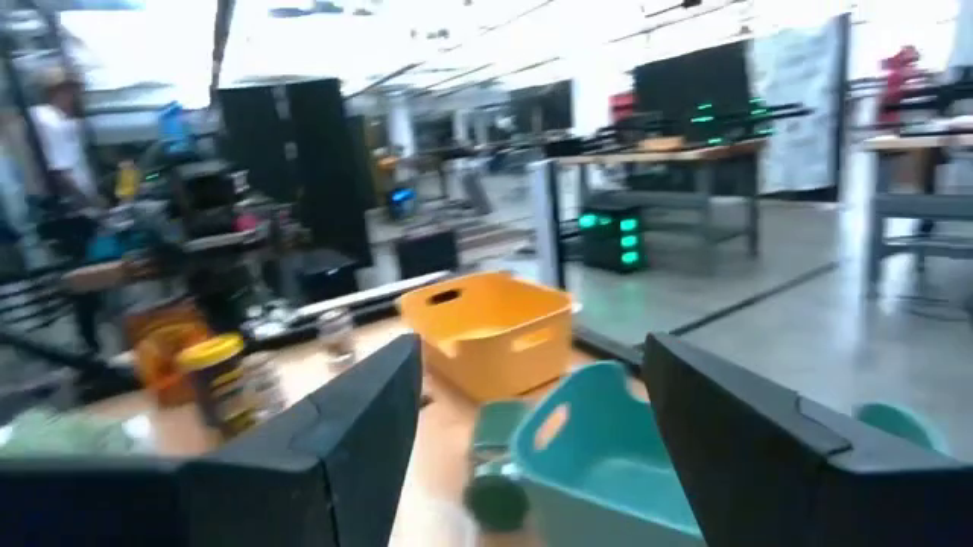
### How far ahead of the fingertips is the teal bin at x=643, y=515, measured along the gripper's pointing direction in millimetres? Roughly is fine. Format: JSON
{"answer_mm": 82}

### L/R offset to the teal bin at x=643, y=515 from the tips in millimetres? Roughly is fine. Format: JSON Use signs: + is right.
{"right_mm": 65}

### wrist cam: the teal bin at x=643, y=515 above or below the jaws' center line, how far
Report lengths in millimetres. Roughly is fine. Format: JSON Count up as positive.
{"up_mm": -136}

